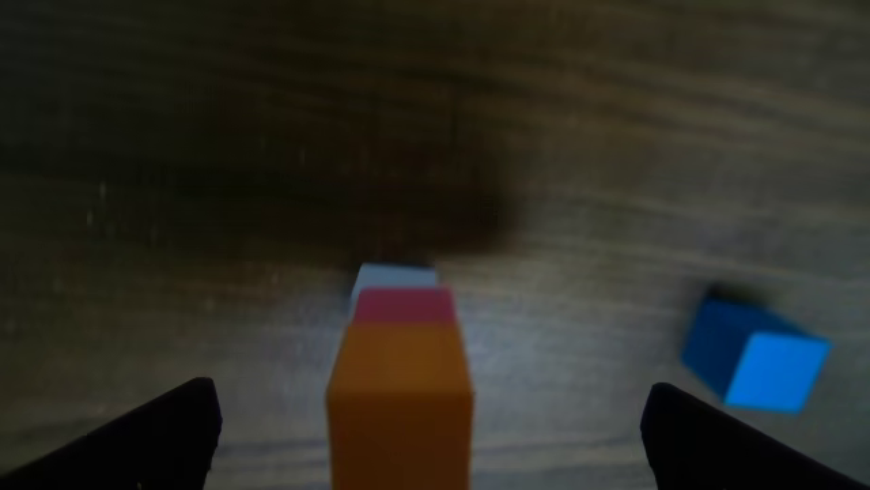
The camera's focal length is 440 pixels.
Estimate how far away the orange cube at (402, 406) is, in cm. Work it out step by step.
Actual size ≈ 2.6 cm
Endpoints: (326, 406), (472, 406)
Size in pixels = 472 - 326 = 146 px
Depth = focal length * actual size / size in pixels = 440 * 2.6 / 146 = 7.8 cm
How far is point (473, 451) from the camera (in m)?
0.173
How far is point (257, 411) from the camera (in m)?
0.165
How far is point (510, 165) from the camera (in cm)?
14.2
